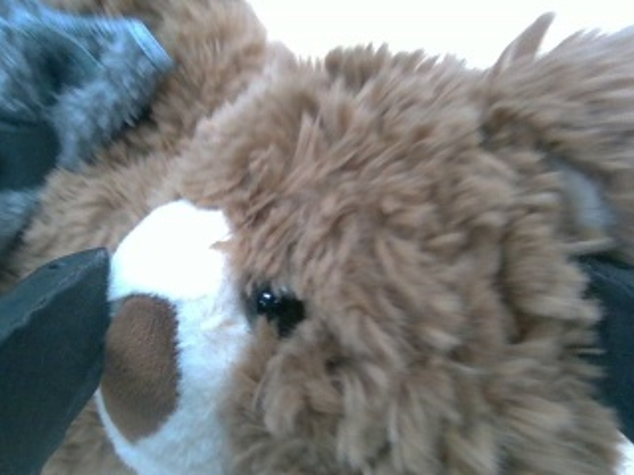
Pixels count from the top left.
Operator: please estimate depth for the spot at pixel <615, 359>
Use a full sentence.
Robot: By my estimate, the spot at pixel <615, 359> is 8.0 centimetres from the camera.
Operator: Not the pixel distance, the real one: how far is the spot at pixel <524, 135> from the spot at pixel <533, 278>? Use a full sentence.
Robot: The actual distance between the spot at pixel <524, 135> and the spot at pixel <533, 278> is close to 2.8 centimetres.
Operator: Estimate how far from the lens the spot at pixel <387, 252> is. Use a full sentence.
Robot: Measured from the camera, the spot at pixel <387, 252> is 8.6 centimetres away.
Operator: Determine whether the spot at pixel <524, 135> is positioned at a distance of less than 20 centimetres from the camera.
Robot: yes
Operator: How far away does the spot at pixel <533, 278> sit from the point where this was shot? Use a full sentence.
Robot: The estimated depth of the spot at pixel <533, 278> from the camera is 8.4 centimetres.
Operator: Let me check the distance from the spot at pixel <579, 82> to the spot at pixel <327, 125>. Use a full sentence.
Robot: The actual distance between the spot at pixel <579, 82> and the spot at pixel <327, 125> is close to 4.9 centimetres.
